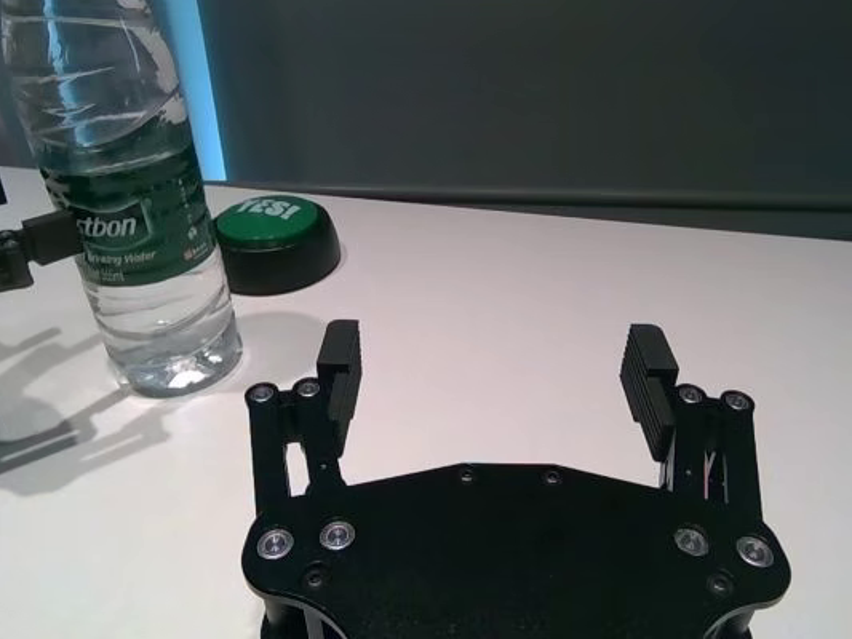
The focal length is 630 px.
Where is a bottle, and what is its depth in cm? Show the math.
Position in the image: (120, 160)
Opposite edges: (33, 149), (183, 106)
Span in the image = √((183 - 33)² + (149 - 106)²) = 156 px
Real span ≈ 5.9 cm
Depth = focal length · real span / span in the image = 630 · 5.9 / 156 = 23.8 cm
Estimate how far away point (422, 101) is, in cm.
78.2
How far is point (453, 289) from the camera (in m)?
0.40
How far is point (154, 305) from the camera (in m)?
0.29
